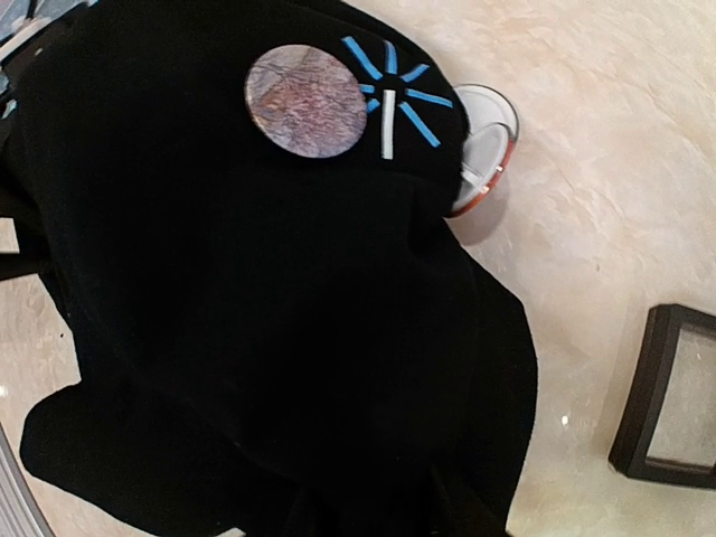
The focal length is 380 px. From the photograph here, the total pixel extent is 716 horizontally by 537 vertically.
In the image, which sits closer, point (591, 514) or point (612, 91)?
point (591, 514)

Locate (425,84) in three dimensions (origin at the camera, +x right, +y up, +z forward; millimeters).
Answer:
(26, 73, 137)

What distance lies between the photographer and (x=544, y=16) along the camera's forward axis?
164mm

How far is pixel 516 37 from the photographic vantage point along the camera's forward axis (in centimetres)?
16.5

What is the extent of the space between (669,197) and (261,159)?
173mm

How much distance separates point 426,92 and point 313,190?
65 millimetres

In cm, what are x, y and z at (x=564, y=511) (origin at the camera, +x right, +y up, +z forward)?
(8.5, -10.2, 12.1)

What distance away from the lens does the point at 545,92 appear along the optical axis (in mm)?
156

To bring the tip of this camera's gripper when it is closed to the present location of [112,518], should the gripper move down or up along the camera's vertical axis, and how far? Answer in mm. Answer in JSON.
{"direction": "down", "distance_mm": 109}

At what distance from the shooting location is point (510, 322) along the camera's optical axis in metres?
0.139

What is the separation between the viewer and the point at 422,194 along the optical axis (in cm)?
12.8

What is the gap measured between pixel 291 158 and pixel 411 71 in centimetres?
6.5

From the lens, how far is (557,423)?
0.428 feet

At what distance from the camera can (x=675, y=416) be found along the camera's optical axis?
116 millimetres

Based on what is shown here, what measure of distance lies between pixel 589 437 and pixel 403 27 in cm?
22.2

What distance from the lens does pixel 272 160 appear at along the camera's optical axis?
110mm

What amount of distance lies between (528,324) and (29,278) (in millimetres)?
352

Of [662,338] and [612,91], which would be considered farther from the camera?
[612,91]

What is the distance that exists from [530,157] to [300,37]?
10.8cm

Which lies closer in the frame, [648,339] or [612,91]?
[648,339]

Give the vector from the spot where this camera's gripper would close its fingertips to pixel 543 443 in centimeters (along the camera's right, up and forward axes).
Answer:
(7.2, -1.8, 3.7)

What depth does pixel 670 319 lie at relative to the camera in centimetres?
11.0

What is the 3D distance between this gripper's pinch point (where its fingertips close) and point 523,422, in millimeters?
70

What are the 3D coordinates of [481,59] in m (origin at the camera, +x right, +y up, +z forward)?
(0.062, 0.106, 0.167)

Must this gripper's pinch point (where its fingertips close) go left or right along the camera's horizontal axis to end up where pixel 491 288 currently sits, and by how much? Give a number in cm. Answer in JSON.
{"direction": "right", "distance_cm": 5.0}
